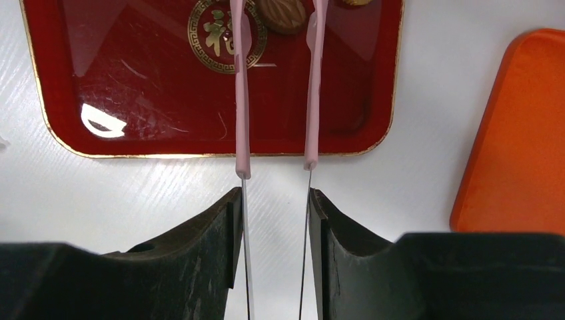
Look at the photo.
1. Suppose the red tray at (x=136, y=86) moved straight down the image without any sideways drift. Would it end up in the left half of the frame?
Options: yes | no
yes
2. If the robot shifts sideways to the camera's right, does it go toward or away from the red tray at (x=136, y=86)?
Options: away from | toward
away from
